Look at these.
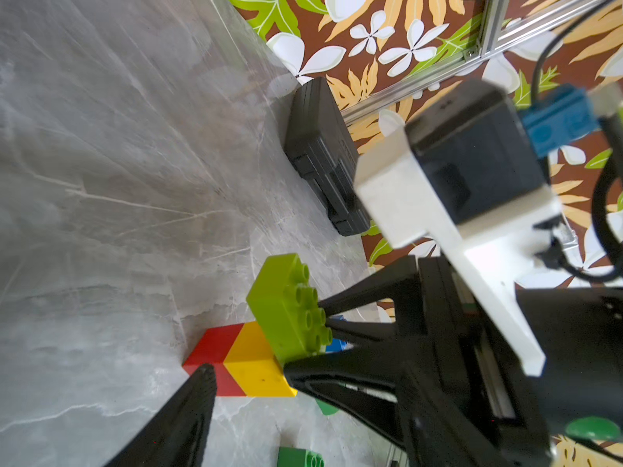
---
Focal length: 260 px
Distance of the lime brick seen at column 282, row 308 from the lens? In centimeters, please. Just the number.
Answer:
12.2
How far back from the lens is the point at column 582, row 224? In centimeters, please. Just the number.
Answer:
54.9
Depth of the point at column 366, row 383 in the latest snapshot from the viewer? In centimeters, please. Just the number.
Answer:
11.3
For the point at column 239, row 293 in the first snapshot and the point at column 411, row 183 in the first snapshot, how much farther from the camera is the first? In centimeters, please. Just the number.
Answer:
16.6
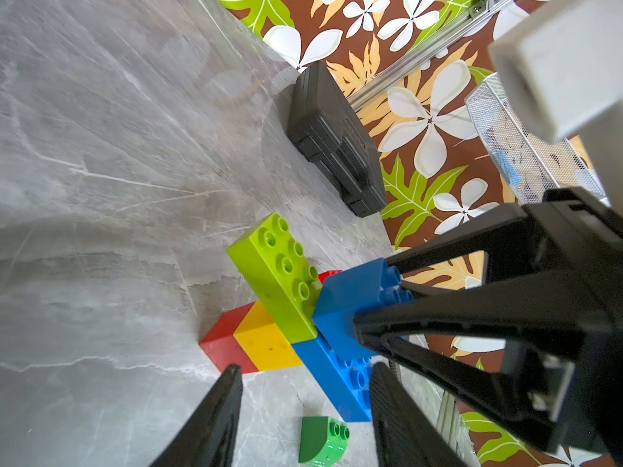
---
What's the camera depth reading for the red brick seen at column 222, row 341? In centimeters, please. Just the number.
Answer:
17.2
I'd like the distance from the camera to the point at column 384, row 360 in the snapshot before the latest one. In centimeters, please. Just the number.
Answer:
11.2
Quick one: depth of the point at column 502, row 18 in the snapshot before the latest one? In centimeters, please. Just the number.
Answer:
52.9
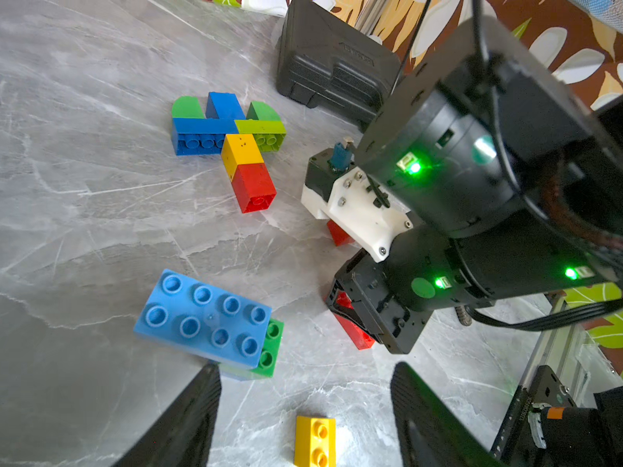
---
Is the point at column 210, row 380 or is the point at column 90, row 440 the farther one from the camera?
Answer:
point at column 90, row 440
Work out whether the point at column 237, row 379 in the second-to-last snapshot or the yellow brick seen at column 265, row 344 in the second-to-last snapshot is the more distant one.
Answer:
yellow brick seen at column 265, row 344 in the second-to-last snapshot
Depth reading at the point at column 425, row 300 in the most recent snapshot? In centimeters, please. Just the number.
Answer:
17.7
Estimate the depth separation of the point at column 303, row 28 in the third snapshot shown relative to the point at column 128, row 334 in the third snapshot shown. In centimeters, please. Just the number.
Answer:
19.8
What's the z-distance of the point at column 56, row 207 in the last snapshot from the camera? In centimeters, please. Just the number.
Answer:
20.8
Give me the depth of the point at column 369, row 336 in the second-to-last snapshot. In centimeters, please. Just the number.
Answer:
12.0
